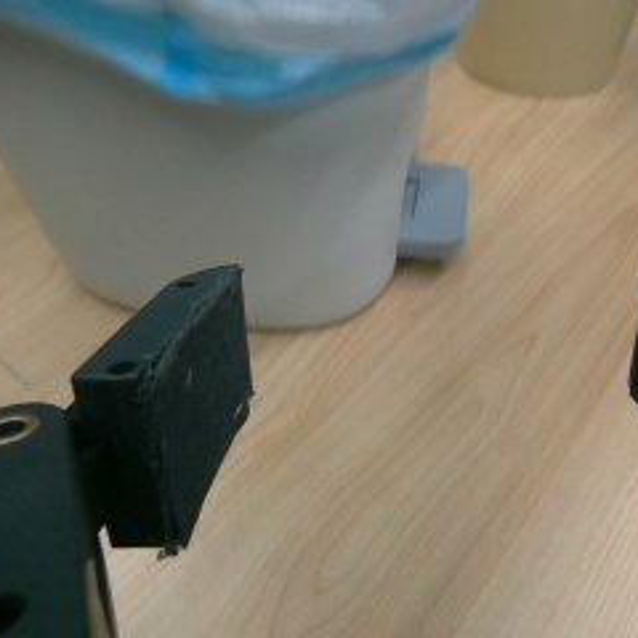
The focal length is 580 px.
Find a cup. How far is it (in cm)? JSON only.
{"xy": [538, 49], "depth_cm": 42.2}
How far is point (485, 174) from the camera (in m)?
0.38
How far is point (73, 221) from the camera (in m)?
0.25
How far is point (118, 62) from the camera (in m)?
0.16
